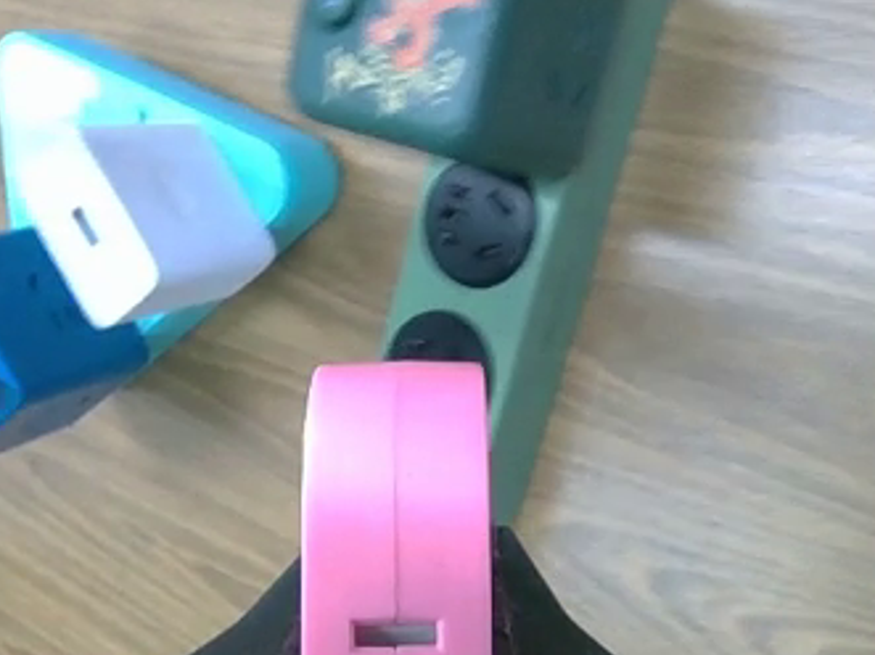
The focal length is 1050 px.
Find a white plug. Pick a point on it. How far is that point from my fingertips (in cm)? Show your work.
Where the fingertips would meet: pixel (418, 551), depth ≈ 14.9 cm
White plug: pixel (141, 212), depth ≈ 29.1 cm
Forward = object depth - fingertip depth = 29.1 - 14.9 = 14.2 cm
Right of the fingertips ≈ -8.2 cm
Down from the fingertips ≈ -7.6 cm
Total distance = √(forward² + right² + down²) = √(14.2² + (-8.2)² + (-7.6)²) = 18.1 cm
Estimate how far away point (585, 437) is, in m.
0.309
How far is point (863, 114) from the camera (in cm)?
25.8
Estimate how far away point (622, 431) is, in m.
0.302
